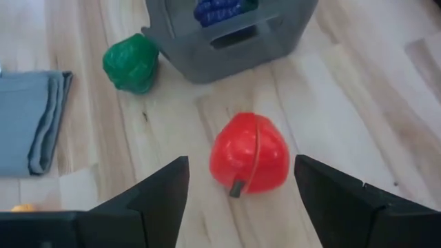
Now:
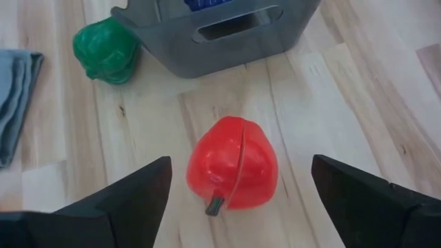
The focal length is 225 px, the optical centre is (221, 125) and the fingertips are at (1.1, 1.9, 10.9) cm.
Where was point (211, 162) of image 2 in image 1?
[231, 150]
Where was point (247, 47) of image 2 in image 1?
[252, 54]
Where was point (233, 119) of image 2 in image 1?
[247, 114]
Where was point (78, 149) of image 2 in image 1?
[108, 153]
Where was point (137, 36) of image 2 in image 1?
[162, 50]
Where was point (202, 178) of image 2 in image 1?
[224, 164]
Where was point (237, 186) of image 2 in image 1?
[255, 169]
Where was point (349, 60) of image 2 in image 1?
[344, 59]
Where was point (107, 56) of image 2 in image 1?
[132, 69]
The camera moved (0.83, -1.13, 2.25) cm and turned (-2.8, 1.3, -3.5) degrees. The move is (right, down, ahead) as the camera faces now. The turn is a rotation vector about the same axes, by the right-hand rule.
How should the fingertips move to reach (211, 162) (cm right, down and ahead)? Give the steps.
In image 1: (231, 150)
Lens distortion: small
With the camera's turn undone = (231, 150) rotated by (2.8, -1.3, 3.5) degrees = (225, 139)
Shift in y = 139 - 162 = -23 px
Pixels from centre = 139 - 125 = 14 px
Depth = (focal length · move down - pixels from centre · move ahead) / shift = (225 · (-1.13) - 14 · 2.25) / (-23) = (-254.25 - 31.5) / (-23) = -285.75 / (-23) = 12.4 cm
Right of the camera = (x - centre x) · depth / focal length = (211 - 221) · 12.4 / 225 = -0.6 cm
Down from the camera = (y - centre y) · depth / focal length = (162 - 125) · 12.4 / 225 = 2.0 cm
From the fingertips = (right, down, depth) - fingertips = (-0.6, 2.0, 12.4) - (1.1, 1.9, 10.9) = (-1.7, 0.1, 1.5) cm
Would the fingertips close on that exact spot? maybe
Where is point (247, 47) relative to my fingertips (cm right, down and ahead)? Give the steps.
In image 1: (252, 54)
Lens distortion: small
With the camera's turn undone = (252, 54) rotated by (2.8, -1.3, 3.5) degrees = (252, 44)
Shift in x = 252 - 247 = 5 px, too small to triangulate
Depth by eye ≈ 17.1 cm
Right of the camera = (x - centre x) · depth / focal length = (247 - 221) · 17.1 / 225 = 2.0 cm
Down from the camera = (y - centre y) · depth / focal length = (47 - 125) · 17.1 / 225 = -5.9 cm
From the fingertips = (right, down, depth) - fingertips = (2.0, -5.9, 17.1) - (1.1, 1.9, 10.9) = (0.9, -7.8, 6.2) cm
Would the fingertips close on that exact spot? no
